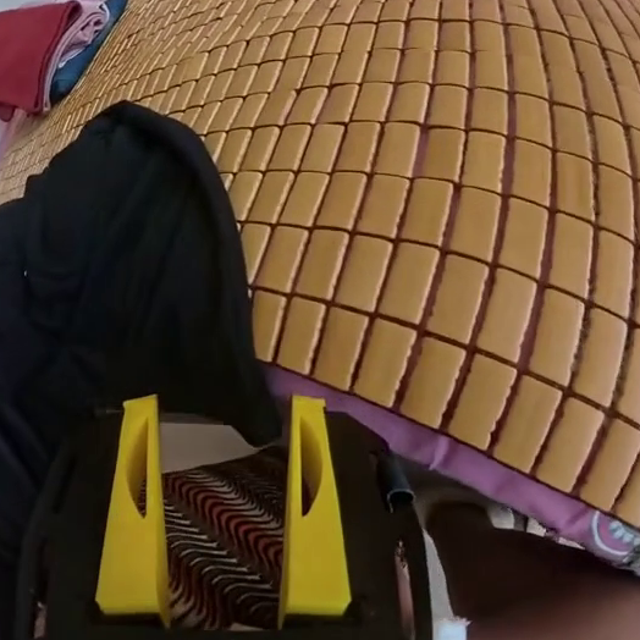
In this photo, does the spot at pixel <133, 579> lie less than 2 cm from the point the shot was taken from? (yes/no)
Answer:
no
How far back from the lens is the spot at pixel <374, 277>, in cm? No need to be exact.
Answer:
17 cm
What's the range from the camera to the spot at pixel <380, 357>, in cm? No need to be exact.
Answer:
16 cm
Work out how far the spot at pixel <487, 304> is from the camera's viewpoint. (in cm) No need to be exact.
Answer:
15 cm
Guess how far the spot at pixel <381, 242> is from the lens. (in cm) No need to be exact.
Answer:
17 cm
